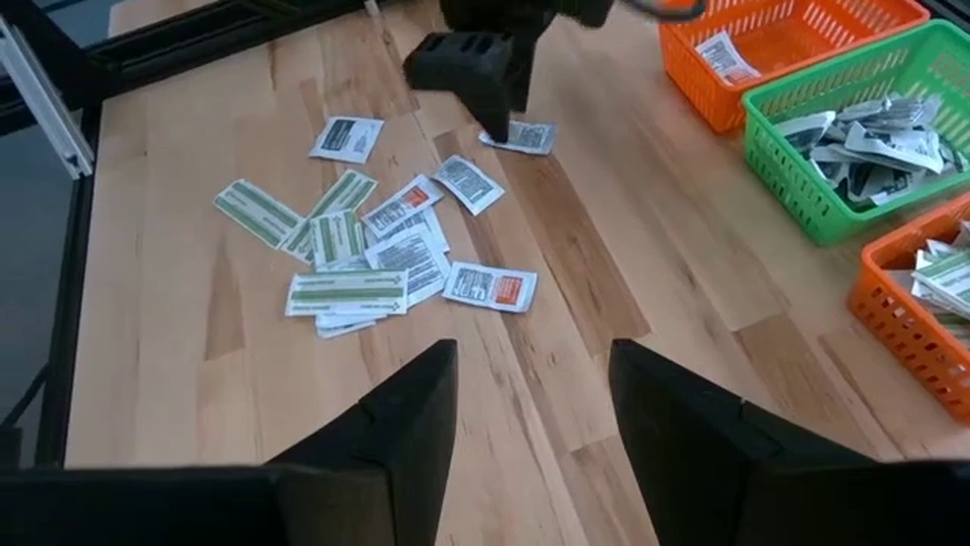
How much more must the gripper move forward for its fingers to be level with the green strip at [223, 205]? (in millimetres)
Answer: 319
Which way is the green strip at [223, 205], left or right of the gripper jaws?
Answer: left
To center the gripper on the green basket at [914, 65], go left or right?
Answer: right
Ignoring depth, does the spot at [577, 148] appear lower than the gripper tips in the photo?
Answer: no
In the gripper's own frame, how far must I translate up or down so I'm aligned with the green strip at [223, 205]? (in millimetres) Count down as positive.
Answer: +37
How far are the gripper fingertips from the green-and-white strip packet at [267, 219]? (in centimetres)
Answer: 36.4
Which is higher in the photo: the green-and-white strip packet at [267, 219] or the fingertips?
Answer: the green-and-white strip packet at [267, 219]
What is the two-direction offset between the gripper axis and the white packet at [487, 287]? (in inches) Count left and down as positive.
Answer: [+0.6, +3.0]
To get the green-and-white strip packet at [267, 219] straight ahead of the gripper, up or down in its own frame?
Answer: down
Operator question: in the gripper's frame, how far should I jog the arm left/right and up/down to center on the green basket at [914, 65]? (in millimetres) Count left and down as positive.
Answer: [-289, -73]
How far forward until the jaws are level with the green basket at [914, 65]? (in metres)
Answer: 0.281
